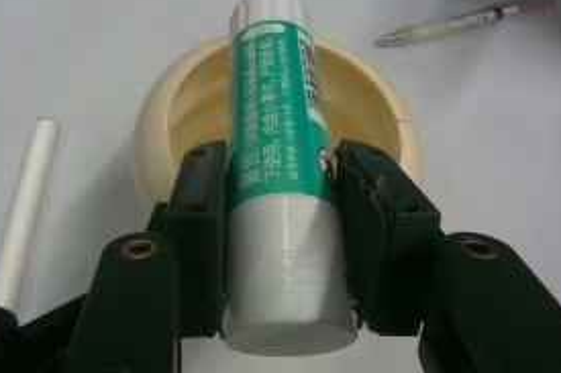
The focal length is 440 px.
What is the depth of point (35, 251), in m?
0.218
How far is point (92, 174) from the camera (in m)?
0.239
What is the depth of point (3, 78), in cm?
26.1
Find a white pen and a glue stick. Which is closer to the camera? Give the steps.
White pen: at (433, 29), depth ≈ 30.0 cm
Glue stick: at (286, 321), depth ≈ 8.0 cm
Compare the depths: 8.0 < 30.0
Closer to the camera: glue stick
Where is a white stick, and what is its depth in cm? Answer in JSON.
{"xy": [11, 265], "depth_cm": 21.1}
